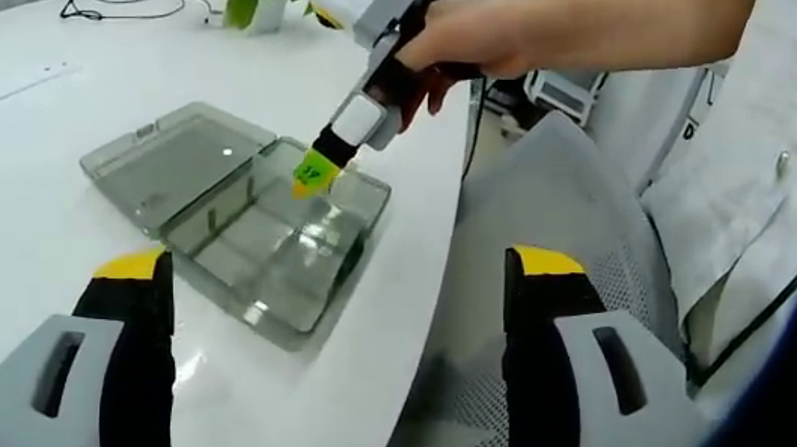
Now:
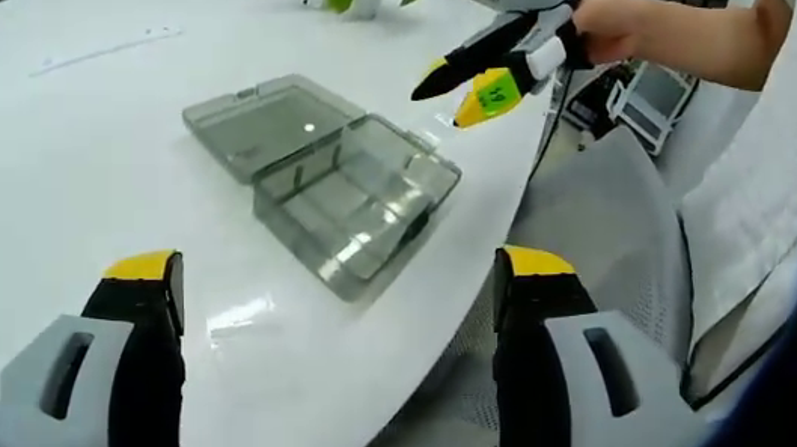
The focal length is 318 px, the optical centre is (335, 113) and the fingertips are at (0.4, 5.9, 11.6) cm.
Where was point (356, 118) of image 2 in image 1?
[266, 144]
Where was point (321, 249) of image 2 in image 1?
[247, 302]
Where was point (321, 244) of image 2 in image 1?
[246, 299]
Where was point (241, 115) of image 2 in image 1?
[144, 155]
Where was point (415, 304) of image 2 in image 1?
[367, 341]
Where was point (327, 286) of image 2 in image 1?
[265, 339]
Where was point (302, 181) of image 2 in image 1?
[217, 224]
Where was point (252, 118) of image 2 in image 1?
[156, 158]
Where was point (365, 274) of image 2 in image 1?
[306, 326]
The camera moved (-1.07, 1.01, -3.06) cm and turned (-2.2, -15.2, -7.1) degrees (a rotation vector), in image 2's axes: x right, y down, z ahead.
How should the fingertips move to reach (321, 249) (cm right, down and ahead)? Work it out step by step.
In image 1: (247, 302)
Lens distortion: too large to triangulate
Estimated depth ≈ 19.3 cm
Right of the camera ≈ -0.9 cm
Down from the camera ≈ 8.8 cm
Offset = (right, down, depth) - fingertips = (-0.9, 8.8, 19.3) - (0.4, 5.9, 11.6) = (-1.3, 2.9, 7.7) cm
Between the fingers? no
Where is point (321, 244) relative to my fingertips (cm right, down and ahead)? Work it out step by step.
In image 1: (246, 299)
Lens distortion: too large to triangulate
Estimated depth ≈ 19.5 cm
Right of the camera ≈ -0.9 cm
Down from the camera ≈ 8.6 cm
Offset = (right, down, depth) - fingertips = (-0.9, 8.6, 19.5) - (0.4, 5.9, 11.6) = (-1.3, 2.7, 7.9) cm
Between the fingers? no
